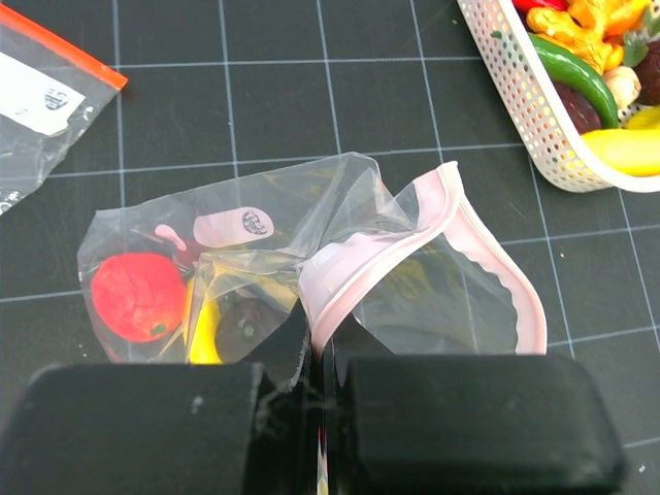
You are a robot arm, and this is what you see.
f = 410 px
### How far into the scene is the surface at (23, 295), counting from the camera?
33.8 centimetres

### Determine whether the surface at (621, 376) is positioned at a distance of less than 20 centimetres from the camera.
no

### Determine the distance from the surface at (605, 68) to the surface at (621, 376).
32.4 centimetres

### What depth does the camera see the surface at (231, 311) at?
33.6 centimetres

